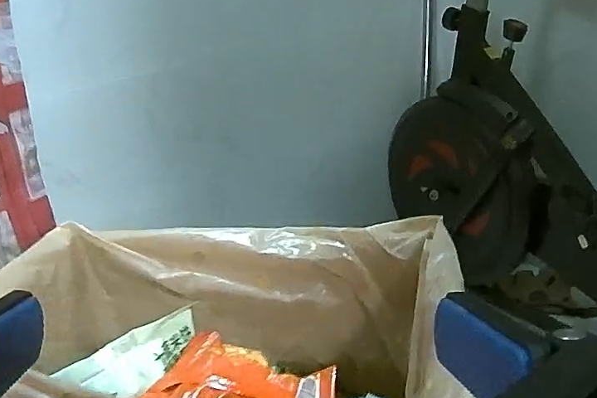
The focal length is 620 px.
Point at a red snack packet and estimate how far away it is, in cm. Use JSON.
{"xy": [215, 377], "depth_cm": 36.6}
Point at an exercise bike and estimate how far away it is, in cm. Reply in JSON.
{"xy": [478, 156], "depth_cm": 126.7}
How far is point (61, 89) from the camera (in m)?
1.206
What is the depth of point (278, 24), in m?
1.430
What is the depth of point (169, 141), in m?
1.351
